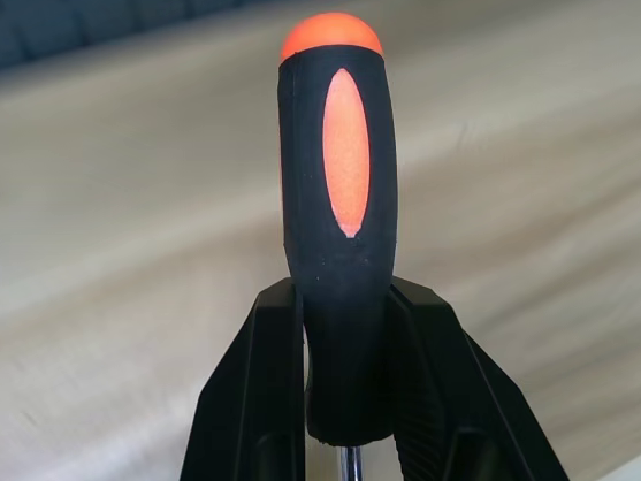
How far is the surface at x=198, y=21 located from the surface at x=161, y=466? Reply in plain English. The distance separating the surface at x=198, y=21 and the surface at x=161, y=466 is roughly 20.6 centimeters.
Please report the distance between the lens and the surface at x=178, y=283. Reply in plain English. The depth of the surface at x=178, y=283 is 18.3 centimeters.
Where along the depth axis is the surface at x=608, y=279, counting from the camera? Reply in plain English. The distance between the lens and the surface at x=608, y=279 is 19.8 centimeters.
Say the depth of the surface at x=508, y=122. Reply in plain English. The surface at x=508, y=122 lies at roughly 22.6 centimeters from the camera.
So how far away from us is the surface at x=152, y=414 in this picture? Reply in plain English. From the lens, the surface at x=152, y=414 is about 16.1 centimeters away.
Work out how far the surface at x=619, y=196 is from the camera's viewpoint. Reply in plain English. Along the camera's viewing axis, the surface at x=619, y=196 is 21.5 centimeters out.
